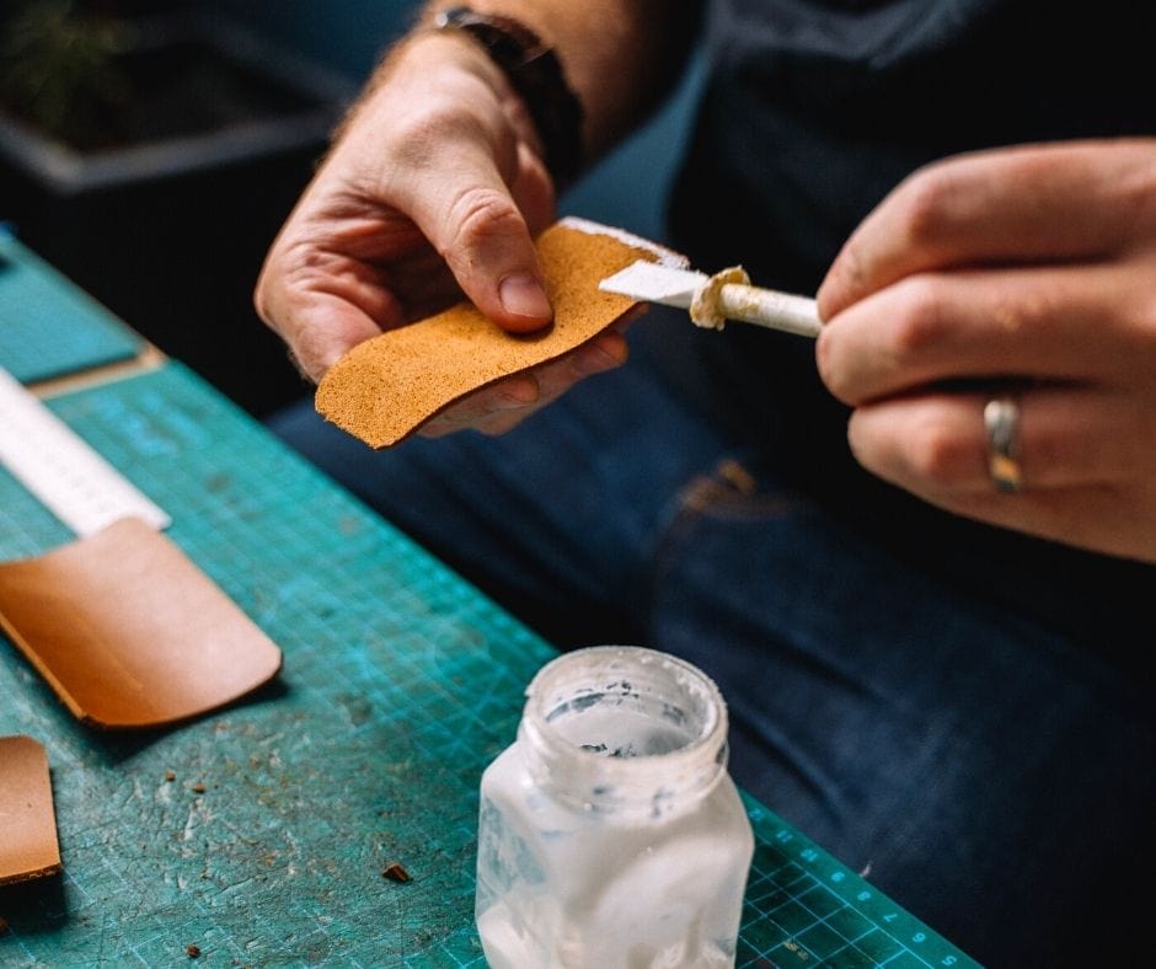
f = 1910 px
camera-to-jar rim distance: 420 mm.
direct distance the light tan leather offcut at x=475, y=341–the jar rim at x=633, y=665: 116 mm.
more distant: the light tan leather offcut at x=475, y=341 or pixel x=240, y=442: Pixel x=240, y=442.
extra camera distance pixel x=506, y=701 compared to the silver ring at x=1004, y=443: 107 mm.
